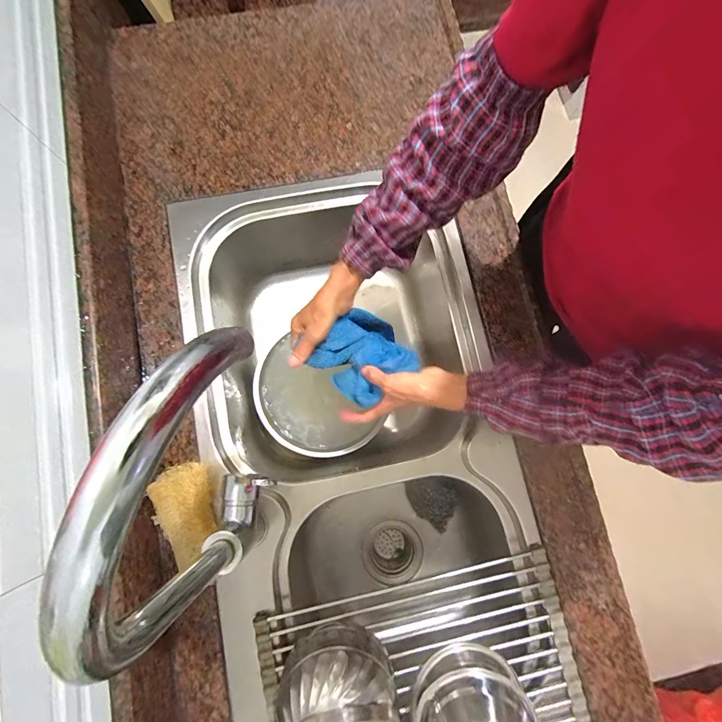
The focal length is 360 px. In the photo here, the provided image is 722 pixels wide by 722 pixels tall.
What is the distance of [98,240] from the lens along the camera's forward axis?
448mm

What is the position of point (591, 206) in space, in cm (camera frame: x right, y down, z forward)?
(18.5, -12.4, 28.8)

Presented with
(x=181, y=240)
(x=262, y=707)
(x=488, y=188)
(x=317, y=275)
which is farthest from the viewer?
(x=317, y=275)

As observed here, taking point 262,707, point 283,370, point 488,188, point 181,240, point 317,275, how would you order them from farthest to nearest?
point 317,275
point 283,370
point 181,240
point 262,707
point 488,188

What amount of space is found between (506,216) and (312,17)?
1.493ft

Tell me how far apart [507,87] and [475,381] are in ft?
0.882

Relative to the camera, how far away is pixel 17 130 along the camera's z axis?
1.154 feet

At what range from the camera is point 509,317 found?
1.703ft

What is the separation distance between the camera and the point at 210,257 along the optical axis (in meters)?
0.540

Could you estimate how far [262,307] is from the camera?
72.3cm

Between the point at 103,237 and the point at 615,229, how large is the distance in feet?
1.848

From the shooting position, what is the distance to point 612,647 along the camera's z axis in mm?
451

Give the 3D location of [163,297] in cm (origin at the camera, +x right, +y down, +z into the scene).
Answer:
(-27.9, -9.0, 50.5)

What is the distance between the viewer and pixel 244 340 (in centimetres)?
21.9

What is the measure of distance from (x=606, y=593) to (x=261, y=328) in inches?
27.40

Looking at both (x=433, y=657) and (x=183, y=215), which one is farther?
(x=183, y=215)

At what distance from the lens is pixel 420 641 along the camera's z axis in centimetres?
44.6

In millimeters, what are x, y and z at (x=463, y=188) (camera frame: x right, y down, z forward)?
(106, -177, 368)

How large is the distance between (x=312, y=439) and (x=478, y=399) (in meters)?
0.334

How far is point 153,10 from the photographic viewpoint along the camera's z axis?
3.040ft

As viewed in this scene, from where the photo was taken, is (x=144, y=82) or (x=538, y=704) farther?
(x=144, y=82)

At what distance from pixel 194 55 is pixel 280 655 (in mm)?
867

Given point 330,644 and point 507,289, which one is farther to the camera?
point 507,289
